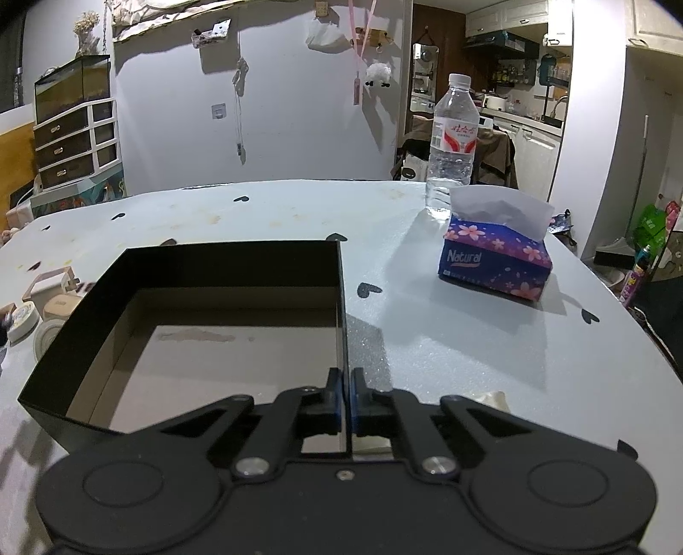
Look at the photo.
The distance between the lens and the spot at pixel (x=434, y=88) is 102.6 inches.
As for the spot at pixel (x=283, y=65) and the spot at pixel (x=404, y=334), the farther away is the spot at pixel (x=283, y=65).
The spot at pixel (x=256, y=237) sits 15.4 inches from the camera.
Measured from the camera, the spot at pixel (x=120, y=185) is 39.6 inches away.
From where the picture was taken, the spot at pixel (x=208, y=501) is about 1.7 inches away.
From the viewpoint of this photo, the spot at pixel (x=557, y=165) is 56.5 inches away.
